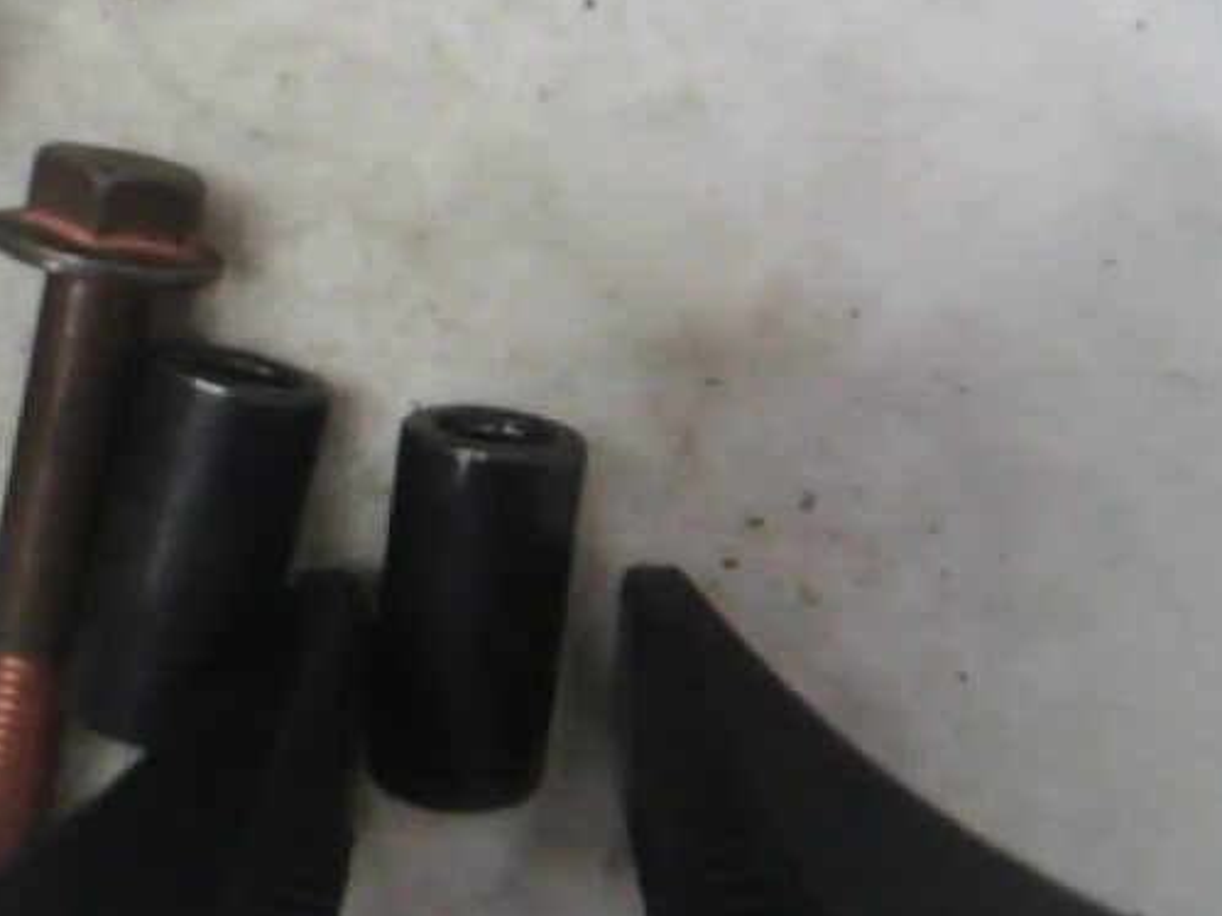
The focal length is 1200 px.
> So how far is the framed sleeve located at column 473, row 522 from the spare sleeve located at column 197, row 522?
24mm
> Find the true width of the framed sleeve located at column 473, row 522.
17mm
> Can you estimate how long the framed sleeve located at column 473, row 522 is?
37mm
